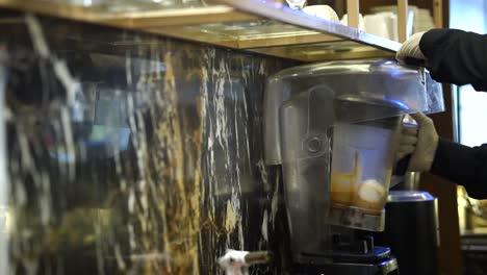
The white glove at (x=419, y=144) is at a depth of 2.07 m.
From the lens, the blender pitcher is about 1.90 m away.
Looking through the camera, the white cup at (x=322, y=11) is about 1.84 m away.
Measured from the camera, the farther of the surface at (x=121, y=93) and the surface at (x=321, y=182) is the surface at (x=321, y=182).
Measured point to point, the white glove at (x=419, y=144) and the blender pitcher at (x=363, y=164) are 0.21 m apart.
